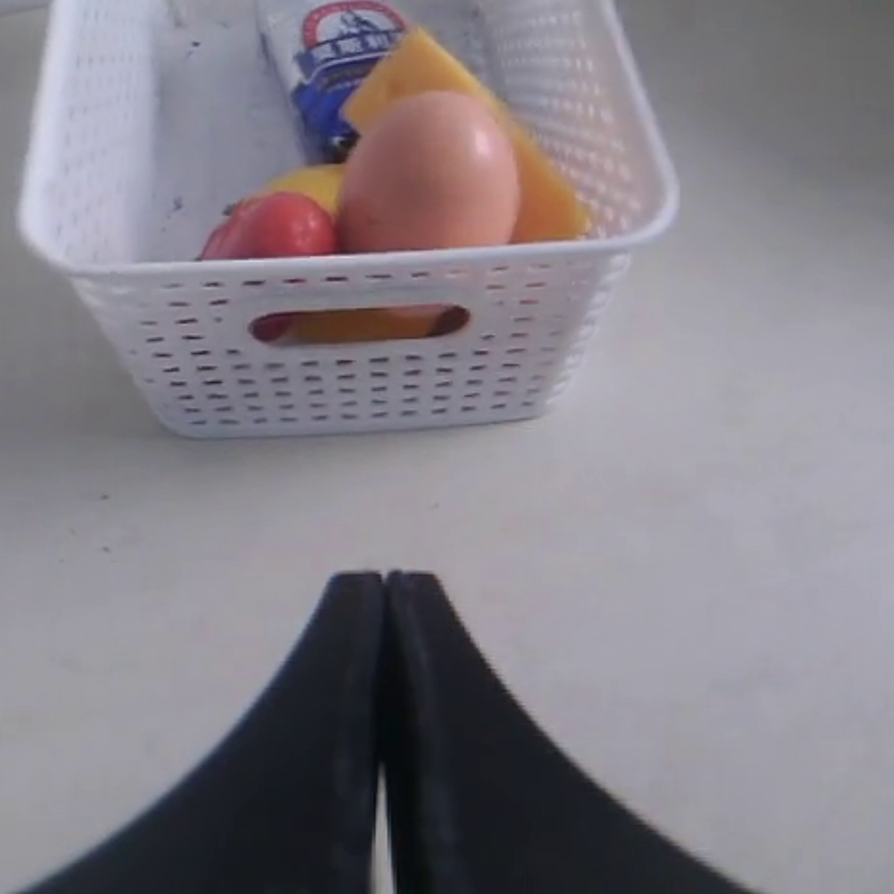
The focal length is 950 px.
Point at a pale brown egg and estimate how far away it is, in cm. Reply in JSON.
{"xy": [432, 180], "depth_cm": 21.2}
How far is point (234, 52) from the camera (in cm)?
37.0
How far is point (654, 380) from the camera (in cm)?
29.6
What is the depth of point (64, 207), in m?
0.228
